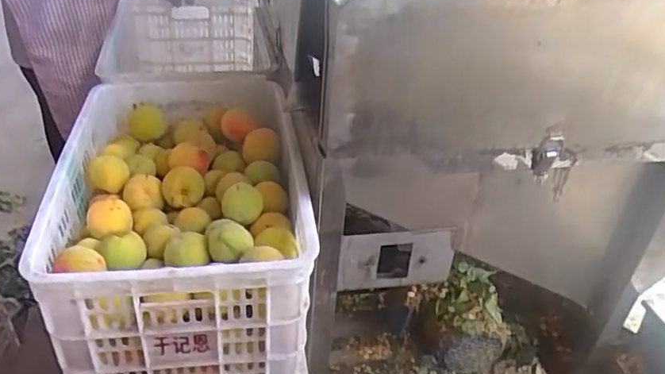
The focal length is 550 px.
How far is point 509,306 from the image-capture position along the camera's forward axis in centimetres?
143.0

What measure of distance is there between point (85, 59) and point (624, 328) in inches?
49.44

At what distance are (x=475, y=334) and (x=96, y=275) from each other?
2.490 feet

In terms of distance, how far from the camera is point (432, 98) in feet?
2.52

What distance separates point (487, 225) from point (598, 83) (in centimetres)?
28.8

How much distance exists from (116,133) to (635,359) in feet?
3.75

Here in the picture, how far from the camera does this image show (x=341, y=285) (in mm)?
889

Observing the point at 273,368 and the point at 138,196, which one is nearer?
the point at 273,368

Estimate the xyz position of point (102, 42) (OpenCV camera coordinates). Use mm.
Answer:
(-479, -301, 1114)

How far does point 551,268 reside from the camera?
1.02 m

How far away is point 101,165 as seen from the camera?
2.916 ft

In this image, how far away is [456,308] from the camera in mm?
1119

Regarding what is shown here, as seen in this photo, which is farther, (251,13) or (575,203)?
(251,13)

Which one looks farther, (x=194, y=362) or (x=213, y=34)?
(x=213, y=34)

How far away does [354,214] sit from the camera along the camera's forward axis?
1.27 meters

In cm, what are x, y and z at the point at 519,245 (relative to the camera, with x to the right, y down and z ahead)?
(32.4, 10.2, 99.3)

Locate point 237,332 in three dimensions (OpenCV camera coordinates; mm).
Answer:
(-124, 189, 715)

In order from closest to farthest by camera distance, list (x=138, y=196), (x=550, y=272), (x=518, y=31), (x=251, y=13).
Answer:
(x=518, y=31), (x=138, y=196), (x=550, y=272), (x=251, y=13)

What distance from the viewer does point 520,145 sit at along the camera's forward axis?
2.567ft

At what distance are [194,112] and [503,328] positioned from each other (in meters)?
0.73

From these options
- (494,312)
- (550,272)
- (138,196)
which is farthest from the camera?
(494,312)

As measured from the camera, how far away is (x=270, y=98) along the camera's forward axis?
0.95m

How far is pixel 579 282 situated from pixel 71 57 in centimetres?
111.4
